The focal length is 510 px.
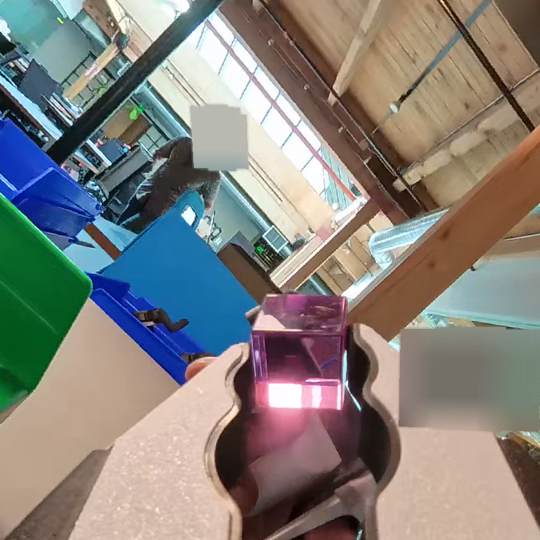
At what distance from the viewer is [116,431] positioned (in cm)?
38.5

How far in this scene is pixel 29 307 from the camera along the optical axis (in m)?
0.23

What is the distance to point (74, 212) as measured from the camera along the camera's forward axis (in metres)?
0.88

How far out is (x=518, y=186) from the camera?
183.7cm

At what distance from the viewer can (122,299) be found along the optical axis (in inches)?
34.55
